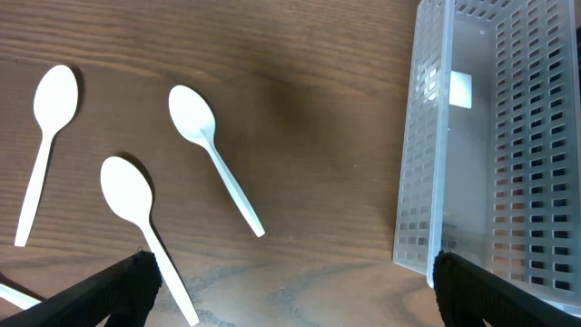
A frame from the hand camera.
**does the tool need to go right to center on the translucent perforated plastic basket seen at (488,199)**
Yep

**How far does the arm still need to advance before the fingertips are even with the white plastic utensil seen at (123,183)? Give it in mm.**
170mm

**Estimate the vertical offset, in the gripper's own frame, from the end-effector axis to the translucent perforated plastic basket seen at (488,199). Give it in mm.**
106mm down

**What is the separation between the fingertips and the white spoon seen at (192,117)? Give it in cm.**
24.1cm

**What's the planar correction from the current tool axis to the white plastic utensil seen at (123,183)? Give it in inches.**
6.3in to the left, 2.6in down

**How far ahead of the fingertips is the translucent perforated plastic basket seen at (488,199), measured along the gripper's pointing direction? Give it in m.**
0.205m

